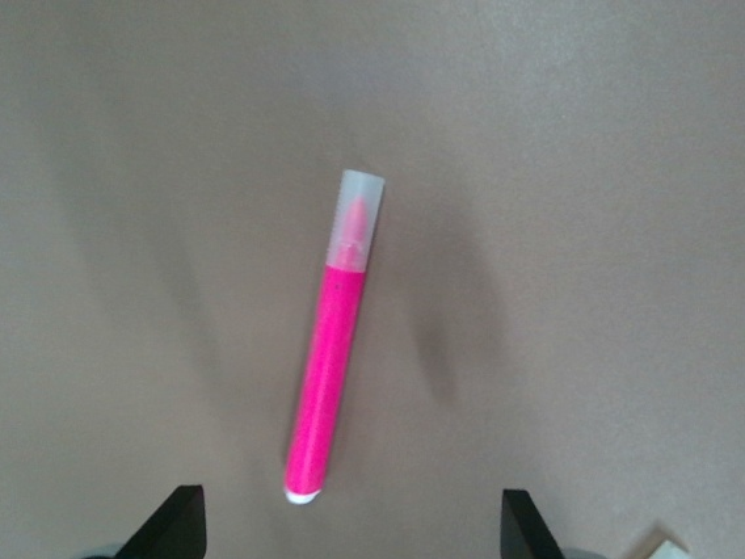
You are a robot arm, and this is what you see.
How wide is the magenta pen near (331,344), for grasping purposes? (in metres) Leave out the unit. 0.016
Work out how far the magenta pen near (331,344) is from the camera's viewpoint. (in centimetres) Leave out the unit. 19.4
